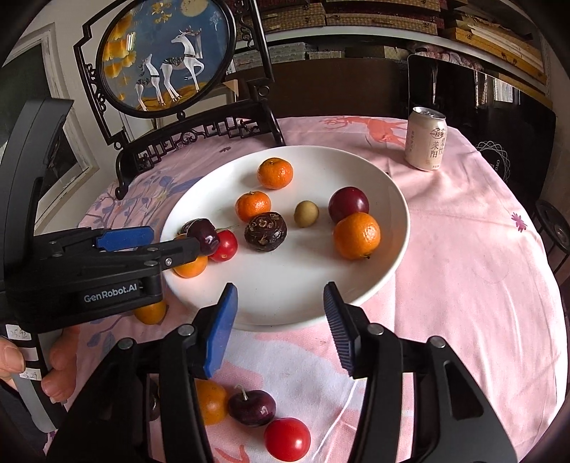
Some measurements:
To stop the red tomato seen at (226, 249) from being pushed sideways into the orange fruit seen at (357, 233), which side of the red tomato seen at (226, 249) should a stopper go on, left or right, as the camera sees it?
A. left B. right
B.

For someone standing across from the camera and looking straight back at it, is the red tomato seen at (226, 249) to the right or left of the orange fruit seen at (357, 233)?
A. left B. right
B.

